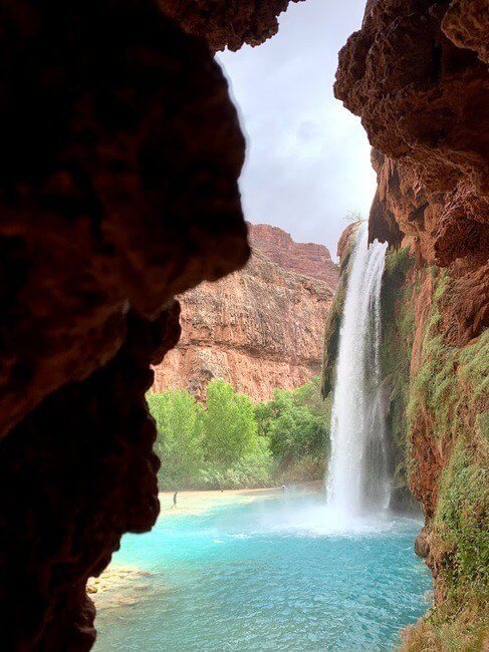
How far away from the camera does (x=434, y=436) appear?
7820 mm

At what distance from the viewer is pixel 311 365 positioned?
56281 mm

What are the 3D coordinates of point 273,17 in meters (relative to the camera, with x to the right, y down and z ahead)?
(0.44, -4.68, 6.86)

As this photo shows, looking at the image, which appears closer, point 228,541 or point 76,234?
point 76,234

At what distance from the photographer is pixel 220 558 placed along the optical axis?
46.2ft

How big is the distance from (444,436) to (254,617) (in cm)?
536

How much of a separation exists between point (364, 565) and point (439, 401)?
677 cm

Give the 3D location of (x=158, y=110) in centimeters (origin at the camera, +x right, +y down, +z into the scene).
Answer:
(-31, -76, 160)

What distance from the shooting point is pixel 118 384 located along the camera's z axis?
2.95m

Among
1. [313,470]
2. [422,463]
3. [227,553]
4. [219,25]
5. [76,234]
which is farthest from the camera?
[313,470]

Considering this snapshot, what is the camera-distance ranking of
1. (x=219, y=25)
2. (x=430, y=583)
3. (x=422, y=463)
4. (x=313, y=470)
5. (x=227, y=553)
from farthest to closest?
(x=313, y=470) → (x=227, y=553) → (x=430, y=583) → (x=422, y=463) → (x=219, y=25)

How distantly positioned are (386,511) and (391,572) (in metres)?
7.22

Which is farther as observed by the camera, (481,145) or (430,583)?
(430,583)

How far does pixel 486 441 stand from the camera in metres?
5.75

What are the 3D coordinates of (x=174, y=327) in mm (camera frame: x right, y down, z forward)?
(-523, 11, 3369)

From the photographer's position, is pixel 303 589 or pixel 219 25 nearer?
pixel 219 25

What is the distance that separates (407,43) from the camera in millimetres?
5141

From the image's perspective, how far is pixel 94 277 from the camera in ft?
5.58

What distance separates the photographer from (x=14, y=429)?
2.53 m

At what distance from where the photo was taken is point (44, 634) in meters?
2.65

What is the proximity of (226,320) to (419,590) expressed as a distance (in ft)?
128

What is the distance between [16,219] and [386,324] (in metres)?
20.3

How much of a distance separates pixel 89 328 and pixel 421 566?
12705mm
